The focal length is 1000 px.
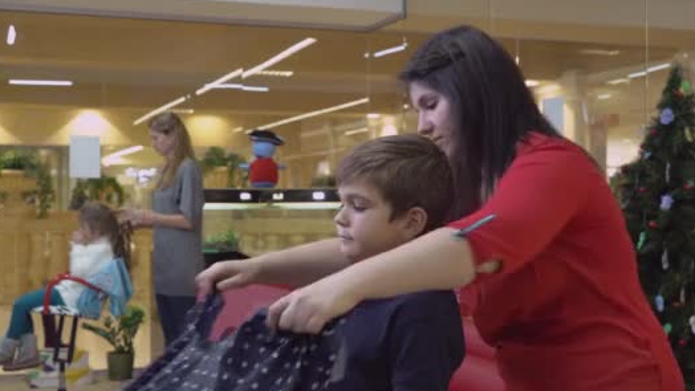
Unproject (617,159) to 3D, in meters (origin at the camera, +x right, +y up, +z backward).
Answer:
(1.53, 0.20, -5.68)

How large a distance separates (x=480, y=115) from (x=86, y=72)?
6.38 metres

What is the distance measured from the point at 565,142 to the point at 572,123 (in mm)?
4908

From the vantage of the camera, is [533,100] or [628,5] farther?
[628,5]

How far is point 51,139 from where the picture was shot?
24.1ft

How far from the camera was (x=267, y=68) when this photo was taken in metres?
7.73

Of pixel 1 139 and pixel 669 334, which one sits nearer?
pixel 669 334

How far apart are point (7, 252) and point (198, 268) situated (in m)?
2.32

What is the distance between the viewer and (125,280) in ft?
17.0

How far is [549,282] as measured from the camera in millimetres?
1391

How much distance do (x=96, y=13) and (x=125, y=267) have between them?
262 centimetres

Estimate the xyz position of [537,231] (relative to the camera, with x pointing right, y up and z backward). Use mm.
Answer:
(229, -43, -1204)

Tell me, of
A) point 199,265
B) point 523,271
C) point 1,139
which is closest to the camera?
point 523,271

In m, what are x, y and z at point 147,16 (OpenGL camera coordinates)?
(-1.45, 1.30, -7.27)

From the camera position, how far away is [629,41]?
5.99 m

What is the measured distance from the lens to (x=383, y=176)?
144cm

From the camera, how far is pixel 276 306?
3.80ft

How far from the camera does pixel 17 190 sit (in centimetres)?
731

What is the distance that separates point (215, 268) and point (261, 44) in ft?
20.5

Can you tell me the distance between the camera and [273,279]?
5.27 ft

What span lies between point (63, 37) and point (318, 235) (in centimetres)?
235

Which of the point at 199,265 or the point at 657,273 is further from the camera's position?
the point at 199,265

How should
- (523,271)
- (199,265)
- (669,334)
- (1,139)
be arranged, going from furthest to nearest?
(1,139) → (199,265) → (669,334) → (523,271)
